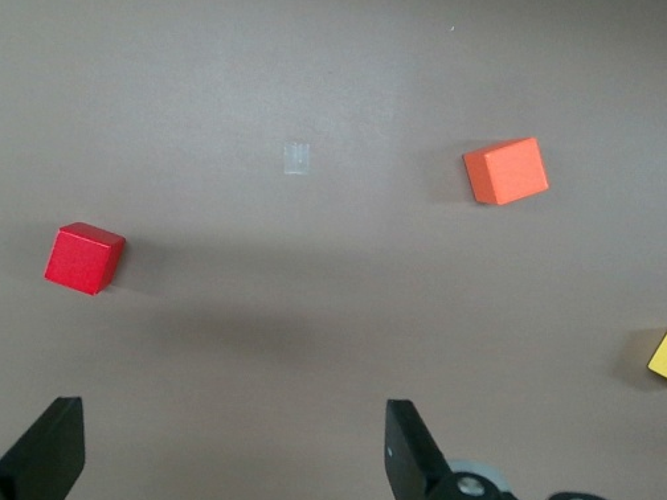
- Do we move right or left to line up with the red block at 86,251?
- Left.
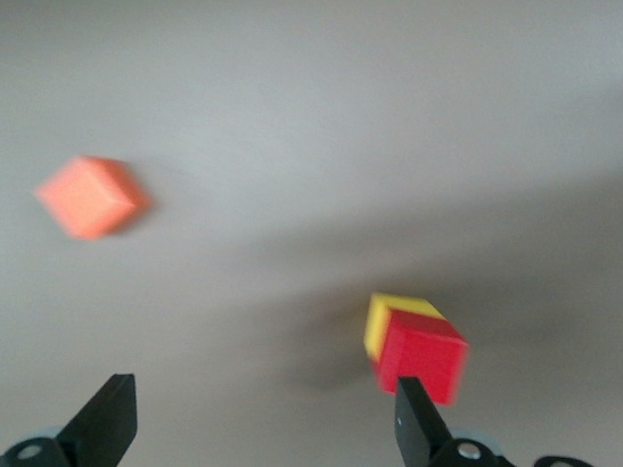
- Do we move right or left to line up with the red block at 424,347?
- Right.
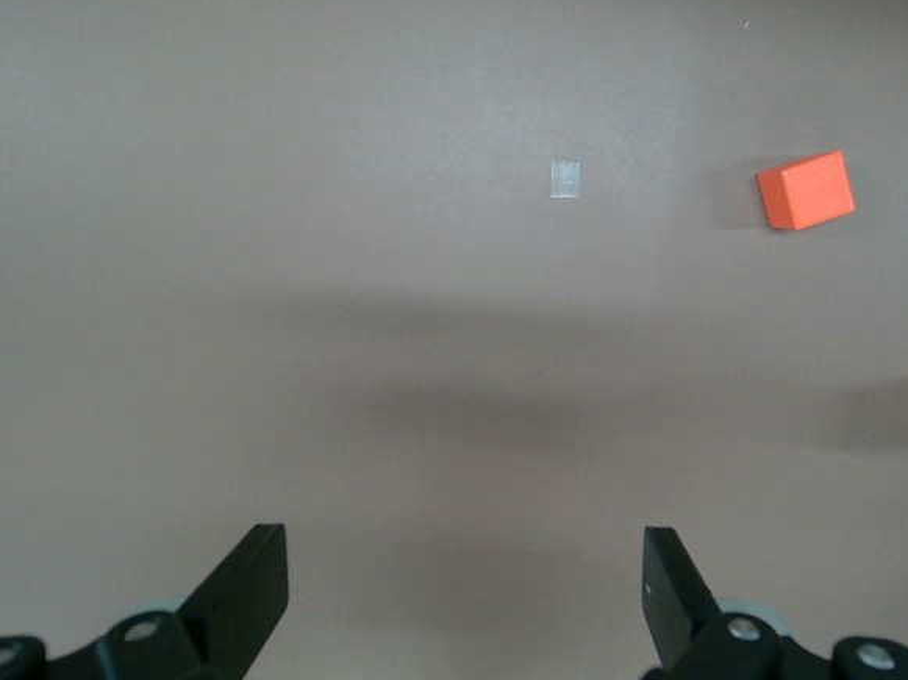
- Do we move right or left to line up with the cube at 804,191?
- Right.
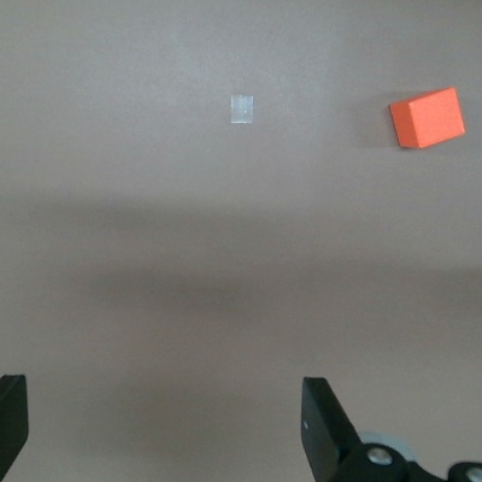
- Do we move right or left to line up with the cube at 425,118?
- Right.
